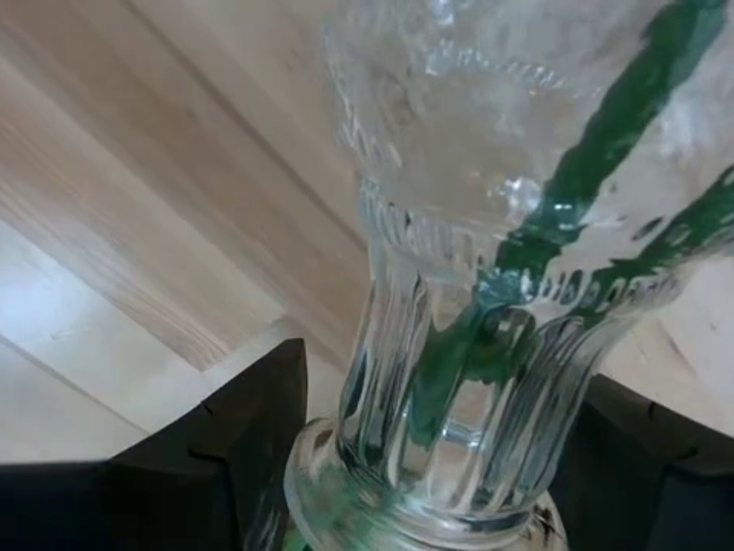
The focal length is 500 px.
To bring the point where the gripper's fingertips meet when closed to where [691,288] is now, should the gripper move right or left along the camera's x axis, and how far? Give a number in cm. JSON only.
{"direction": "right", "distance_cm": 8.2}

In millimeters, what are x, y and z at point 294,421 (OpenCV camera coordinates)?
(-13, 27, 90)

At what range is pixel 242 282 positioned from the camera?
148 millimetres

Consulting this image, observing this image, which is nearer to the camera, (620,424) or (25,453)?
(620,424)

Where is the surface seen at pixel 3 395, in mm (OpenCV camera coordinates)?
(-137, 45, 183)

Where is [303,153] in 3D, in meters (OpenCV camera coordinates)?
(-0.016, -0.031, 0.126)

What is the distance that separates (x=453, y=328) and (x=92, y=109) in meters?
0.107

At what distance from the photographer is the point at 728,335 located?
5.81 inches

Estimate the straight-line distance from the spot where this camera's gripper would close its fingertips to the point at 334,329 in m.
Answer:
0.051

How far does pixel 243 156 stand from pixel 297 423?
0.070 metres

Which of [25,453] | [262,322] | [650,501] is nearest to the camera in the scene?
[650,501]

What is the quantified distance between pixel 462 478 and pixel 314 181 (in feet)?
0.268

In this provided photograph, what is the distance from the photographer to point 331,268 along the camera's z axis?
0.471 ft

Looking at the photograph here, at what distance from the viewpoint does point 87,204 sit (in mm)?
137

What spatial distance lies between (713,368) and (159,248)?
0.174m

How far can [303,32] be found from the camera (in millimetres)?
110

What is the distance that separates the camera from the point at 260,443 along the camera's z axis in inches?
2.83

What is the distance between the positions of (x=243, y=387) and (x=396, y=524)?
0.033m

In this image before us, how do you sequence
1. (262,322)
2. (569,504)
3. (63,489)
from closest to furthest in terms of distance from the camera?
(63,489) → (569,504) → (262,322)

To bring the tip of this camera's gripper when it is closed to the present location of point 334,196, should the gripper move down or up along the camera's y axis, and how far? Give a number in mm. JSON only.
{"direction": "up", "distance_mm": 40}

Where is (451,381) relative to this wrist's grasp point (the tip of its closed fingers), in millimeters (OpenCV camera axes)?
(3, -3, -33)

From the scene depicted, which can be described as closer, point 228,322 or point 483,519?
point 483,519

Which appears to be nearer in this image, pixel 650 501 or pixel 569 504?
pixel 650 501

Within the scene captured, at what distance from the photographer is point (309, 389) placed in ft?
0.562

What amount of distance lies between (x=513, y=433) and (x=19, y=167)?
140 millimetres

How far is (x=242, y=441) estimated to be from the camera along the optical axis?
64 mm

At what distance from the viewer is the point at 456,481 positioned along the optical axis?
78mm
